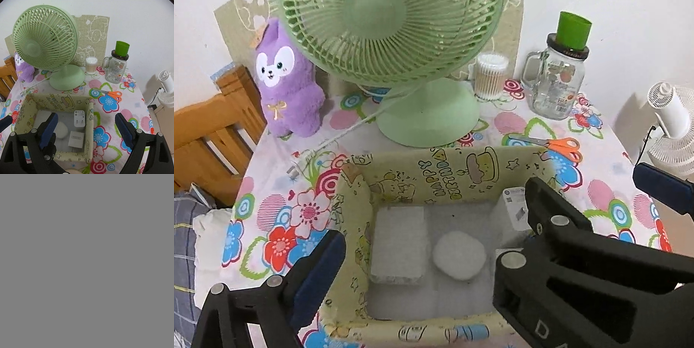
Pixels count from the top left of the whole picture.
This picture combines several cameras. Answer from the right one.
The 3D distance between the white rounded puck located at (x=459, y=255) and the pale rectangular block located at (x=398, y=244) comes to 6 centimeters.
The pale rectangular block located at (x=398, y=244) is approximately 6 centimeters in width.
Of the purple plush toy located at (x=289, y=80) and the pale rectangular block located at (x=398, y=244), the camera is farther from the purple plush toy.
The distance from the purple plush toy located at (x=289, y=80) to the fabric-sided storage box located at (x=394, y=175) is 26 centimeters.
